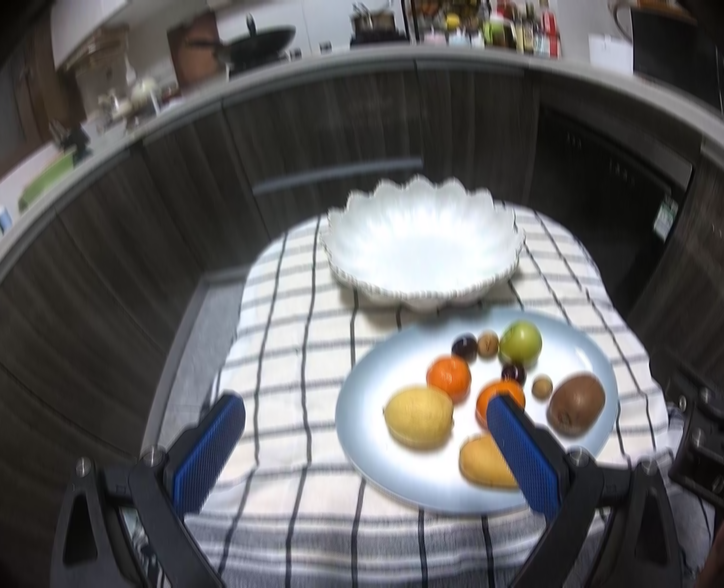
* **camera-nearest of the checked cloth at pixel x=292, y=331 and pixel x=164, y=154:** The checked cloth at pixel x=292, y=331
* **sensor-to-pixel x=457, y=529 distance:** 186 mm
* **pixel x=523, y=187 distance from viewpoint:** 940 mm
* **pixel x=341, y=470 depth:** 246 mm
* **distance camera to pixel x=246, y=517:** 212 mm
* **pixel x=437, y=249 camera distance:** 454 mm
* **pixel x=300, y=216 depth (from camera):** 1041 mm
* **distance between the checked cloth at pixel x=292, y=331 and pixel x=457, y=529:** 309 mm
